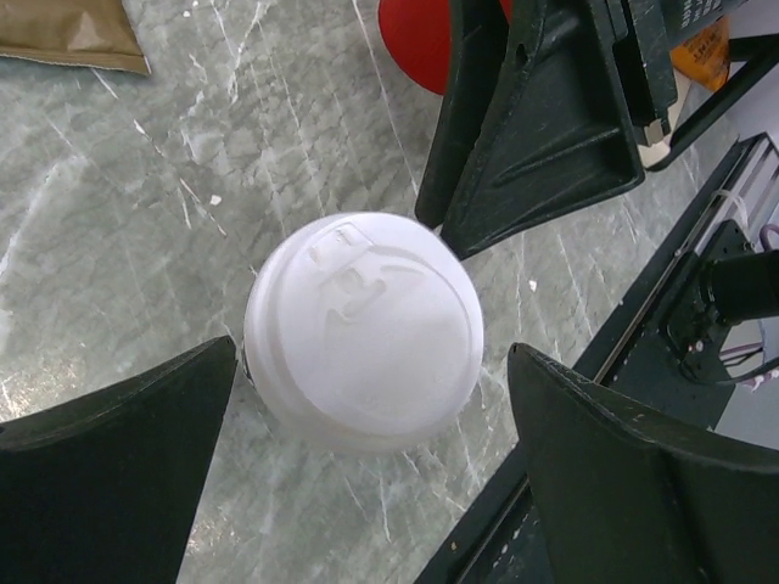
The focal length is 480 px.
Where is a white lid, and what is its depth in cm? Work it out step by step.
Position in the image: (369, 315)
Edge pixels: (332, 430), (404, 218)
Size in pixels = sqrt((404 - 332)^2 + (430 - 218)^2) = 224 px
Physical size: about 7.8 cm
Depth = focal length * physical size / size in pixels = 480 * 7.8 / 224 = 16.7 cm
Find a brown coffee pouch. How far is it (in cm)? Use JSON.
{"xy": [88, 33], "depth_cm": 24.8}
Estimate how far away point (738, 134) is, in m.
0.600
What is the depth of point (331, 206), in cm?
31.3
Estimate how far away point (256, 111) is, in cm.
30.2
